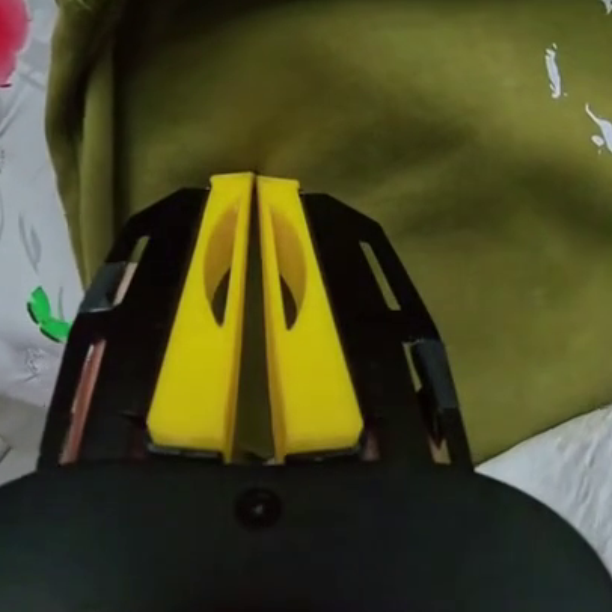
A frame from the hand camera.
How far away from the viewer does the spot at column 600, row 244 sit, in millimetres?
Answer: 167 millimetres.
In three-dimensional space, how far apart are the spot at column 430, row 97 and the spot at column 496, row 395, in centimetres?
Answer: 15.3 centimetres.
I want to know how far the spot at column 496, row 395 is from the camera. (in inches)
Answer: 8.3 inches.
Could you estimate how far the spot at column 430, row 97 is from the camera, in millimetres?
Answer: 133 millimetres.
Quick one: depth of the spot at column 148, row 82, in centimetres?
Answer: 14.2 centimetres.
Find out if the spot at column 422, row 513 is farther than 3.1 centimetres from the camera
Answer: Yep.
